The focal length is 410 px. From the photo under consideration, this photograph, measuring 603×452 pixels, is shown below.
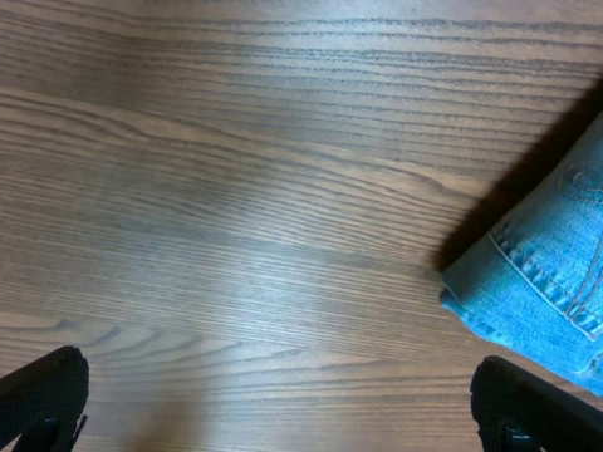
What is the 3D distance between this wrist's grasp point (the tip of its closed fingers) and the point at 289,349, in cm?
24.2

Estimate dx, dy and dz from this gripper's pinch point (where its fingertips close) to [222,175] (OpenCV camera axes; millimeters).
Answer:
(-45, -67, 167)

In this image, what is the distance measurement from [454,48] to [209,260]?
0.207m

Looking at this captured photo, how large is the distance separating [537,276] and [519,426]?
0.668 feet

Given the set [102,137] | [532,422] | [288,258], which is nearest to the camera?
[532,422]

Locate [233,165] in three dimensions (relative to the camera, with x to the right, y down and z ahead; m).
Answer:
(-0.044, -0.039, 0.260)

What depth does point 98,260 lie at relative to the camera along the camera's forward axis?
276 millimetres

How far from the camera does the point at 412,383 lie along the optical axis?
36.0 cm

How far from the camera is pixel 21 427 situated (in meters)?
0.071

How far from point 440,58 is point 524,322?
0.571 ft

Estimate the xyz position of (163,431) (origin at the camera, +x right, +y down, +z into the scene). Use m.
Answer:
(-0.122, 0.181, 0.352)

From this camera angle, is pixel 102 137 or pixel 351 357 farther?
pixel 351 357

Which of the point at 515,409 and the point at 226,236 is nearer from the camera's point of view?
the point at 515,409

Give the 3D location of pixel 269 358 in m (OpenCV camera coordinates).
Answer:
(-0.026, 0.108, 0.330)

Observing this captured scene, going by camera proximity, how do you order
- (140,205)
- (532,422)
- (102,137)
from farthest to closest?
(140,205)
(102,137)
(532,422)

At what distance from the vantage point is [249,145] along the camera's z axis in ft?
0.839

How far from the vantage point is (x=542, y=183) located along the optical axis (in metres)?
0.274

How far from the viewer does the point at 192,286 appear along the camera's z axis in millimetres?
294

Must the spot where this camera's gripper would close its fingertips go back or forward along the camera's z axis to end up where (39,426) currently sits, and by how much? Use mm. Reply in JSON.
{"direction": "back", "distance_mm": 17}

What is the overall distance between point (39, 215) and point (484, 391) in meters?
0.273

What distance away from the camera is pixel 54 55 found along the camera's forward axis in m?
0.221

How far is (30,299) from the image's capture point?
0.283 m

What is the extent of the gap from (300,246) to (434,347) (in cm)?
15.1

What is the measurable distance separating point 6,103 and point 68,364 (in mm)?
214

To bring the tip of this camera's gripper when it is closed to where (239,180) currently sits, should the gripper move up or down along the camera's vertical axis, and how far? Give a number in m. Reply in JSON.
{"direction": "up", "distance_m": 0.064}

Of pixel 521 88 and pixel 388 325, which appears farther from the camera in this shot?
pixel 388 325

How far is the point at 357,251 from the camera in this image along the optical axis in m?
0.297
